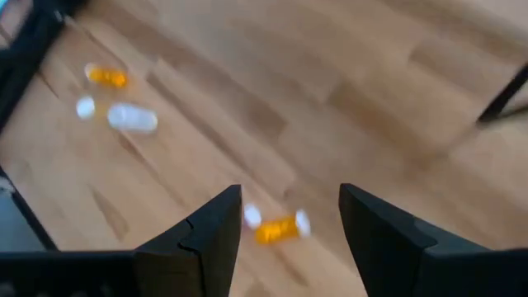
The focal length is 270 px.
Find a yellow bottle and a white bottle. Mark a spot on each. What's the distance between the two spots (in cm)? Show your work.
Yellow bottle: pixel (107, 77), depth ≈ 42.0 cm
White bottle: pixel (130, 118), depth ≈ 35.5 cm
Gap in the image plane ≈ 10.2 cm
Depth gap = 42.0 - 35.5 = 6.5 cm
Straight-line distance = √(gap in the image plane² + depth gap²) = √(10.2² + 6.5²) = 12.1 cm
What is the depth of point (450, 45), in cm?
29.0
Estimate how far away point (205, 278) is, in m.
0.062
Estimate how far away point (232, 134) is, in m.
0.362
